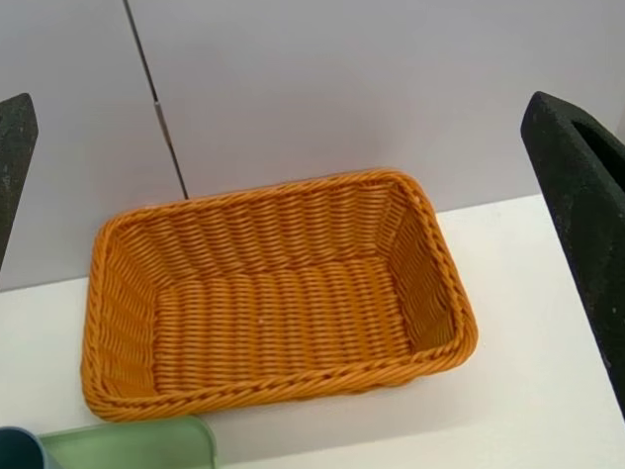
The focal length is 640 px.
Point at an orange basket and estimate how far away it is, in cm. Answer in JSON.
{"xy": [276, 292], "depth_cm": 61.2}
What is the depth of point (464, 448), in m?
0.49
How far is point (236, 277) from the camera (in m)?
0.63
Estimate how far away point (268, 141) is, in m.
0.57
